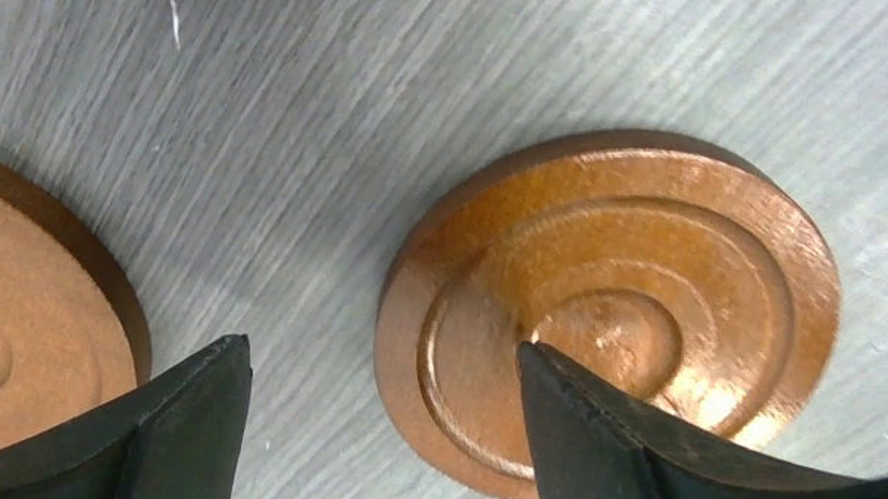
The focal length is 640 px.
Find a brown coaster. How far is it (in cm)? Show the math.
Location: (621, 249)
Edge pixels: (376, 364), (829, 249)
Size in the image = sqrt((829 - 376)**2 + (364 - 249)**2) = 467 px
True size ~ 10.5 cm
Depth = focal length * true size / size in the image = 640 * 10.5 / 467 = 14.4 cm
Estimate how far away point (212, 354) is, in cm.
12.9
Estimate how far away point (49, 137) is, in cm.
14.1
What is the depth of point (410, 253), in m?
0.14
